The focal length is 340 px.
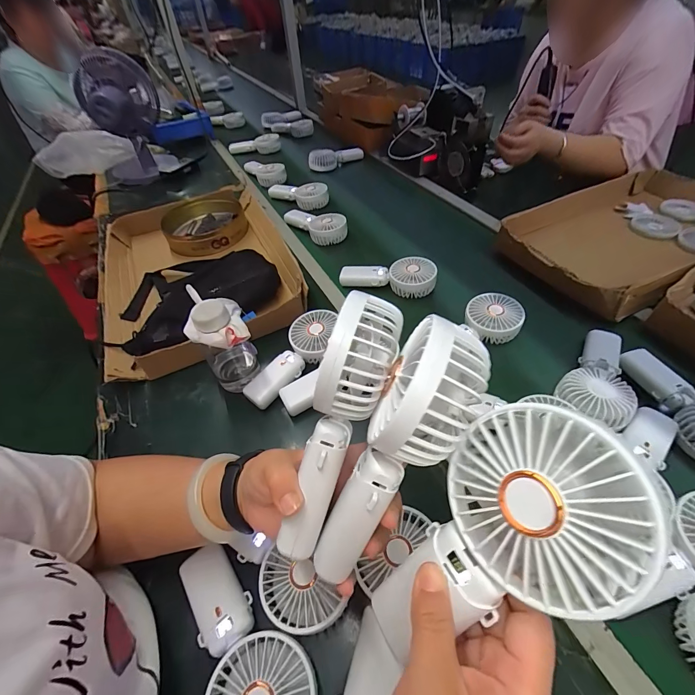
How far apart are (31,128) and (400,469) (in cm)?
177.3

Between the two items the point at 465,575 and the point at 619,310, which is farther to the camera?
the point at 619,310

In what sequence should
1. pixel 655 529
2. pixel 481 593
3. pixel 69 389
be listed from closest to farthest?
pixel 655 529 < pixel 481 593 < pixel 69 389

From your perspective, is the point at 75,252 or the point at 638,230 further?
the point at 75,252

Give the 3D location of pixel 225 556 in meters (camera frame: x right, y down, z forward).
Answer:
(-0.128, 0.219, 0.358)

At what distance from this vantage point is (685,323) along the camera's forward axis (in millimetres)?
497

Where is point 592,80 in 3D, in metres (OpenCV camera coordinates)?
(0.607, -0.663, 0.848)

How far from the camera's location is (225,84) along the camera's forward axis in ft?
5.122

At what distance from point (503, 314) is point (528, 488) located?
0.440 m

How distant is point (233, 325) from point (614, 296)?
0.588 metres

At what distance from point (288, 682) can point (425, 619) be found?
0.190m

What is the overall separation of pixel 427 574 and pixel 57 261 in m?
1.519

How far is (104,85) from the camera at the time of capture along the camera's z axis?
855mm

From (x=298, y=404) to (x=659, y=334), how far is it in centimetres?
56.6

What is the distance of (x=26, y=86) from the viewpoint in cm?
109.6

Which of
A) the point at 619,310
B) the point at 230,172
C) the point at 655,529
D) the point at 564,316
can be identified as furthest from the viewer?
the point at 230,172

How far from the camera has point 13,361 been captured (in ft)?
4.789

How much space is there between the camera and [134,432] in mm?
489

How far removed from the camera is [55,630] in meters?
0.194

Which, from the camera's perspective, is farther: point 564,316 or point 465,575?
point 564,316

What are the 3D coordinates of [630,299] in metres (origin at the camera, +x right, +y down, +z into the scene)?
(0.460, -0.078, 0.558)

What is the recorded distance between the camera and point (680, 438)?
41.7 centimetres

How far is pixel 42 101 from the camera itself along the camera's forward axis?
1143 mm
